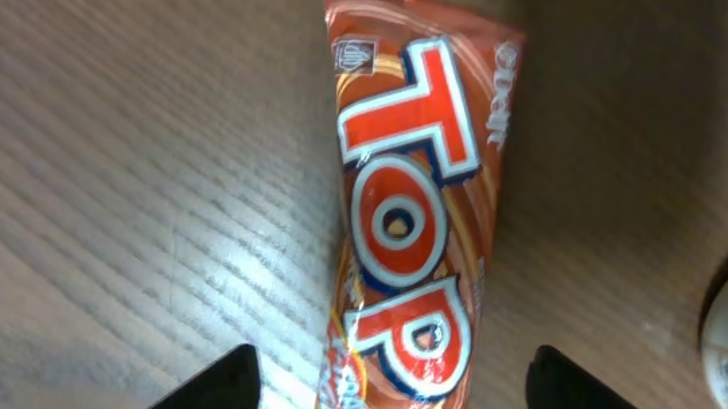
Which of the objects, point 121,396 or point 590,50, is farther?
point 121,396

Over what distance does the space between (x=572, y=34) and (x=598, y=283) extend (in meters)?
0.072

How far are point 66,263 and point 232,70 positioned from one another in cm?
7.6

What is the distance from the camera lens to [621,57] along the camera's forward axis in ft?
0.386

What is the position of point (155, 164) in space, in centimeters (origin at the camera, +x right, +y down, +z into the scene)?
(-6.0, -1.1, 12.9)

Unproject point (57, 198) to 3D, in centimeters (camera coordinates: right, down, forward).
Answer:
(-9.0, -0.2, 13.3)

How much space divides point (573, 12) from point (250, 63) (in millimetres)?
90

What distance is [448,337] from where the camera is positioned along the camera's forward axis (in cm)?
10.9

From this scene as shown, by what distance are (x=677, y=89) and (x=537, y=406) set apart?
0.096m

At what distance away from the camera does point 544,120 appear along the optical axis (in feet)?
0.397

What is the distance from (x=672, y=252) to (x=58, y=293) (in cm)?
18.5

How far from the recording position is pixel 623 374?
128 mm

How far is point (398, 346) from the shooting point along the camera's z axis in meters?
0.110

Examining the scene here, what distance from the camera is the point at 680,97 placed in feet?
0.386

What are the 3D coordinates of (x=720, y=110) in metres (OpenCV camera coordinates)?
(0.101, -0.027, 0.117)

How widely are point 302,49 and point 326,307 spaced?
75 millimetres

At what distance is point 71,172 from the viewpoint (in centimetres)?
13.1

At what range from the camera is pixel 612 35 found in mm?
117

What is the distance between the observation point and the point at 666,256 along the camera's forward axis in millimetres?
123

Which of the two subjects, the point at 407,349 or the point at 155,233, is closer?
the point at 407,349

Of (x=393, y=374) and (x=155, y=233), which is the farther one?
(x=155, y=233)
